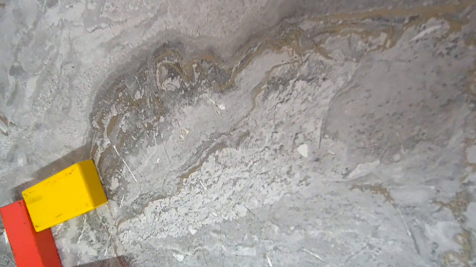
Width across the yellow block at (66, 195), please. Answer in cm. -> 2.9 centimetres
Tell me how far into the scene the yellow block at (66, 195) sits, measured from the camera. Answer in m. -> 0.212 metres
